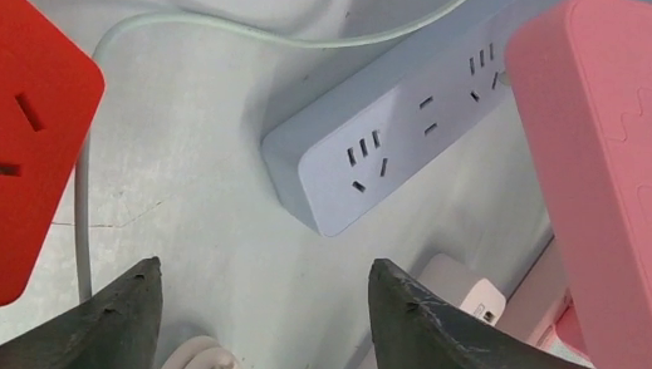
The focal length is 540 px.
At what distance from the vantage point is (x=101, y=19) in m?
0.16

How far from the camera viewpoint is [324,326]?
0.901 feet

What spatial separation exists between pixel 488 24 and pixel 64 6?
0.539 ft

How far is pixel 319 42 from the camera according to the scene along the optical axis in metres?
0.20

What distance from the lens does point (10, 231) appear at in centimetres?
8.9

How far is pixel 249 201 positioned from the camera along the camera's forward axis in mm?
216

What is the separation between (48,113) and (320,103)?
123 mm

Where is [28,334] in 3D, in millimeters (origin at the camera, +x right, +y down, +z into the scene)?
(-51, 26, 87)

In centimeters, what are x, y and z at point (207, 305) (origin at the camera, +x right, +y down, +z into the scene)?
(-4.9, 5.1, 22.0)

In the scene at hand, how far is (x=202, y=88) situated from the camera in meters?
0.19

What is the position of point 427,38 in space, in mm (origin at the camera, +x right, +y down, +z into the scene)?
(41, -60, 231)

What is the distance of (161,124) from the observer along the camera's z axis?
0.18m

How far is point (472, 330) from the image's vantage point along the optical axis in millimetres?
95

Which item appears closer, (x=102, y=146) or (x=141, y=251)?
(x=102, y=146)

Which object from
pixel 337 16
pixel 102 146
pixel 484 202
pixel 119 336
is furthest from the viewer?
pixel 484 202

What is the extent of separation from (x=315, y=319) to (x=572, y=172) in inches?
5.36

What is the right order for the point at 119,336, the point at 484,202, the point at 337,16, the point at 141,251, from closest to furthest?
the point at 119,336
the point at 141,251
the point at 337,16
the point at 484,202

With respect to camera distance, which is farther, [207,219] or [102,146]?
[207,219]

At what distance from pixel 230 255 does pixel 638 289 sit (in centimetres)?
14.2

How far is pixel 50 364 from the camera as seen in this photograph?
0.07m

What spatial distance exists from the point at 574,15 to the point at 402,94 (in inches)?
2.42

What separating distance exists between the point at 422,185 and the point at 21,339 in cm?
22.7

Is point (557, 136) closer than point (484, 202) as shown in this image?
Yes
